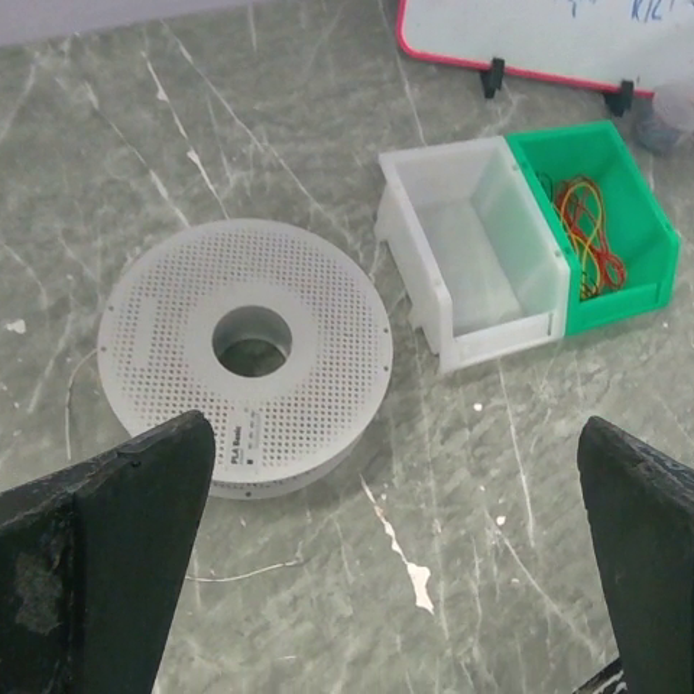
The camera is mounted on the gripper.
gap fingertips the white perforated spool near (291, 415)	286 mm
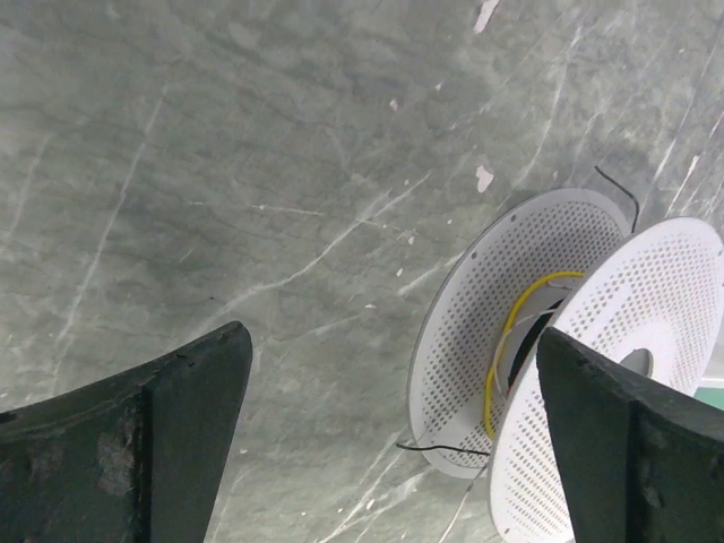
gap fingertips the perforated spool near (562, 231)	174 mm
